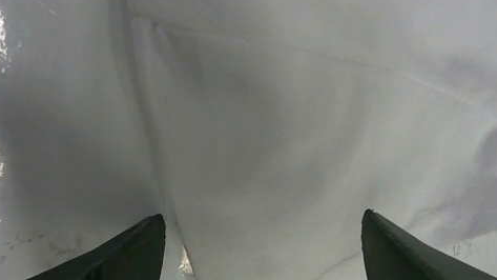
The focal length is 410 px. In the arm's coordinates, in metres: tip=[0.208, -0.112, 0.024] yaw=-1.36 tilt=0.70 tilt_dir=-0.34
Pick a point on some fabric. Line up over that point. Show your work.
Fabric: at (337, 68)
Where the gripper would land: (243, 208)
Gap right in the image ≈ 0.040 m
Gap up in the image ≈ 0.053 m
Image right, in the arm's axes = (cos(yaw), sin(yaw)) = (cos(-1.36), sin(-1.36)) = (0.209, -0.978)
Image up, in the arm's axes = (-sin(yaw), cos(yaw)) = (0.978, 0.209)
Move = gap right * image right + gap up * image up = 0.040 * (0.209, -0.978) + 0.053 * (0.978, 0.209) = (0.060, -0.028) m
Goal = tip + move = (0.208, -0.112) + (0.060, -0.028) = (0.268, -0.140) m
Distance to move = sqrt(0.060^2 + (-0.028)^2) = 0.066 m
Lined up before the move (within 0.02 m)? 0.066 >= 0.02, so no
